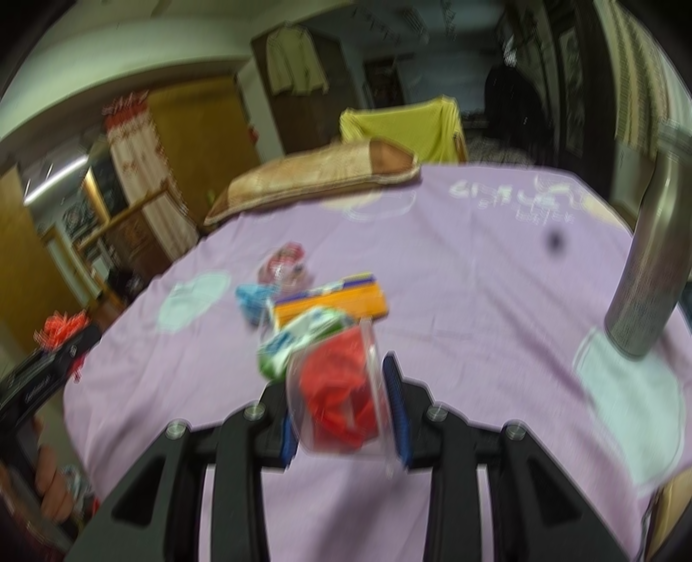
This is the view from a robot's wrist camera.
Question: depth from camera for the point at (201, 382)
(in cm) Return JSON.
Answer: {"result_cm": 24.4}

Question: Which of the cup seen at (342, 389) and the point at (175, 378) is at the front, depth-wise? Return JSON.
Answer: {"result": "cup seen at (342, 389)"}

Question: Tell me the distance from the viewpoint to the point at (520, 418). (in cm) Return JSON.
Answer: {"result_cm": 14.6}

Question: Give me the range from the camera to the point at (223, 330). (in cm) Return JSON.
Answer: {"result_cm": 30.6}

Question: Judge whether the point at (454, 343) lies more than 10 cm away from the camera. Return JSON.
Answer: {"result": true}

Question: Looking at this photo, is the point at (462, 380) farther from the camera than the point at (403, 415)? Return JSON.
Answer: {"result": true}

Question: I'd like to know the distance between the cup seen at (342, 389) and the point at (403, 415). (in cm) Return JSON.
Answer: {"result_cm": 2.1}

